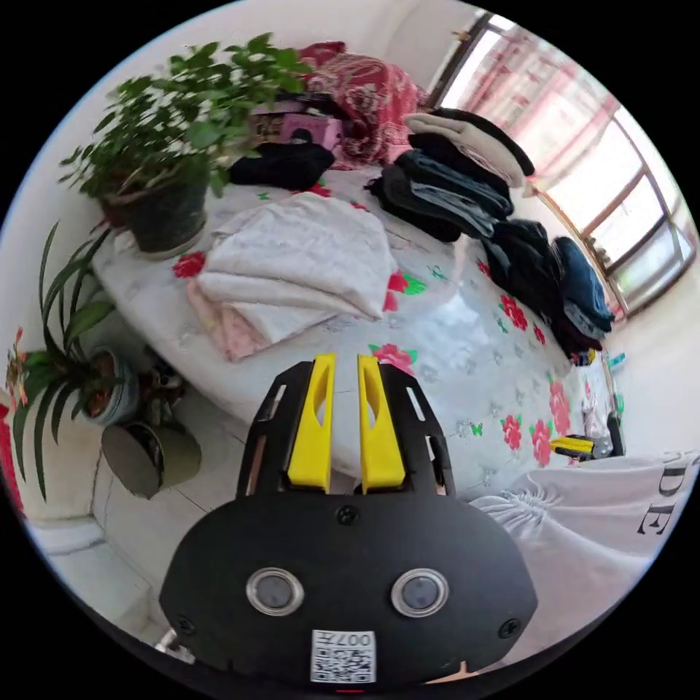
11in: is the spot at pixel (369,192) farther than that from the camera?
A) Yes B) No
A)
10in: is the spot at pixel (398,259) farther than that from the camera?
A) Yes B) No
A)
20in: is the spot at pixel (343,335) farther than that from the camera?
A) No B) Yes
A)
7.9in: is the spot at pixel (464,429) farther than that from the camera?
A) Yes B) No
A)
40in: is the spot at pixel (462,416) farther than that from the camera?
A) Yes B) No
B)
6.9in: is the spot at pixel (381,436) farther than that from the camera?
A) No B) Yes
A)
